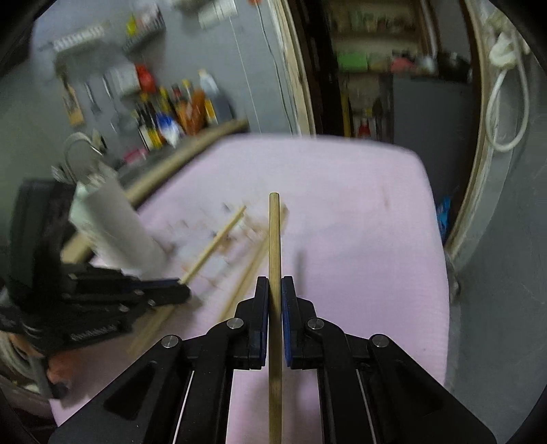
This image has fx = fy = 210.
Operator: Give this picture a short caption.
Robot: A slim wooden stick stands upright in front of a black gripper over a pale table.
Operator: How far into the scene is the single thicker chopstick at pixel 274,239, counting from the camera? A rough figure will do.
Robot: 126 millimetres
Operator: Depth reading at the spot at 209,131? A rough figure will do.
Robot: 742 millimetres
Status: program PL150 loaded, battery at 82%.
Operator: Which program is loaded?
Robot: The loaded program is PL150.
Operator: What is the true 3D distance from the spot at 381,319 to the single thicker chopstick at pixel 274,239? A rough figure will do.
Robot: 97 millimetres
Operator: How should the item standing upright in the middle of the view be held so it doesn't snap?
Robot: Gently, without bending it.
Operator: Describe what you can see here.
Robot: A thin wooden stick stands upright in front of black gripper fingers, with more sticks lying on a pale, pinkish tabletop behind it. A hand at the left is by a black device, near a white cylindrical object. The background is blurry, with colourful items along the left and dark furniture at the back.
